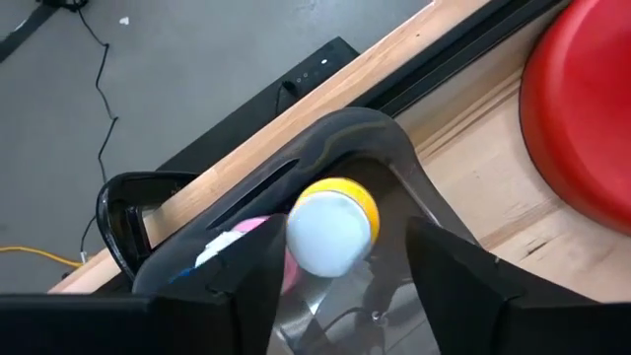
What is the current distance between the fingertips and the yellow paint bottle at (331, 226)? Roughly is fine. Around 0.02 metres.
